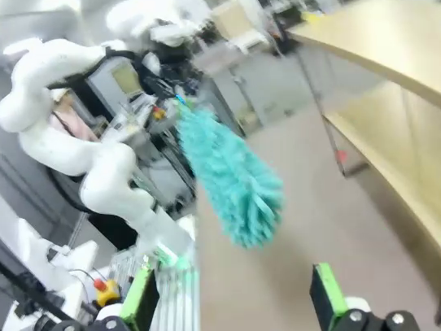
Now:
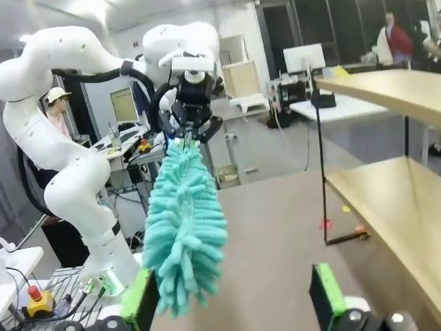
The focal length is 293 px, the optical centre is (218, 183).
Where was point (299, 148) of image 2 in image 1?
[308, 70]
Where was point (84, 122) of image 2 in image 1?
[94, 103]
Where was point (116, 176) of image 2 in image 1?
[142, 149]
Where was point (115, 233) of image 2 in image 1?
[155, 211]
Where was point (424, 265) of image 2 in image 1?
[421, 195]
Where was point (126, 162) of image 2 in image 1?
[147, 132]
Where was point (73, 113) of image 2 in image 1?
[82, 99]
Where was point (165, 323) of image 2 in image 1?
[218, 280]
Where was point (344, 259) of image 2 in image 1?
[363, 188]
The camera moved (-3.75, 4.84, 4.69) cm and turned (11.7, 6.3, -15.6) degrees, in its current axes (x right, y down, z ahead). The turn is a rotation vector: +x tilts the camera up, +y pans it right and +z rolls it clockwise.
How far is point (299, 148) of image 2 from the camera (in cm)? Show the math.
Match in image 1: (308, 70)
Lens distortion: too large to triangulate
Depth ≈ 367.8 cm
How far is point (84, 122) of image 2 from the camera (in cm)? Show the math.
Match in image 1: (94, 103)
Lens distortion: too large to triangulate
Depth ≈ 518.5 cm
